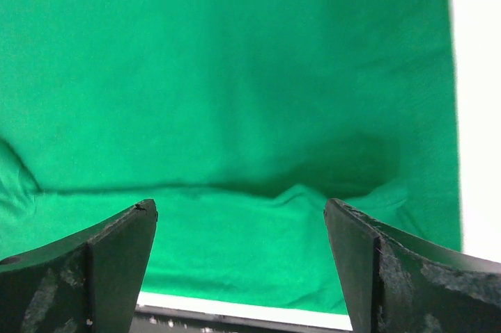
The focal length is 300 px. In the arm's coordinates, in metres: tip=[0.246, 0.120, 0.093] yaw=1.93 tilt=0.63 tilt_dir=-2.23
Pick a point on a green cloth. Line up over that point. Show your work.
Green cloth: pixel (244, 108)
Going straight down, the gripper lands at: (283, 155)
Gap right in the picture ≈ -0.031 m
Gap up in the picture ≈ 0.034 m
Picture right, in the arm's axes = (cos(yaw), sin(yaw)) = (cos(1.93), sin(1.93)) = (-0.352, 0.936)
Picture up, in the arm's axes = (-sin(yaw), cos(yaw)) = (-0.936, -0.352)
Move = gap right × picture right + gap up × picture up = -0.031 × (-0.352, 0.936) + 0.034 × (-0.936, -0.352) = (-0.021, -0.041) m
Goal = tip + move = (0.246, 0.120) + (-0.021, -0.041) = (0.225, 0.079) m
Length of the move = √((-0.021)² + (-0.041)²) = 0.046 m
Lined up before the move (within 0.02 m)? 0.046 ≥ 0.02, so no
